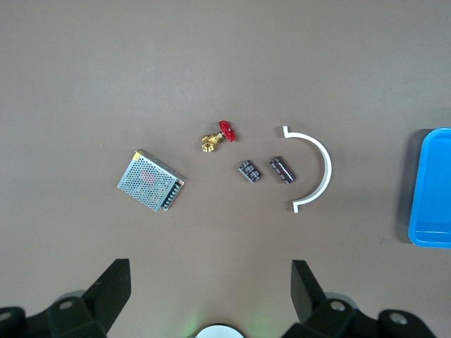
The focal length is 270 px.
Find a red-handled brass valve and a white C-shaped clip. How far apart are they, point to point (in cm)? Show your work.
Red-handled brass valve: pixel (210, 140), depth ≈ 59.9 cm
White C-shaped clip: pixel (328, 163), depth ≈ 59.6 cm
Difference in the image plane ≈ 26.2 cm
Depth difference = 59.9 − 59.6 = 0.3 cm
Distance = √(difference in the image plane² + depth difference²) = √(26.2² + 0.3²) = 26.2 cm
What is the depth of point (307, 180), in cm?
62.9
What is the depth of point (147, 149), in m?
0.646
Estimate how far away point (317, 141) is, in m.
0.586
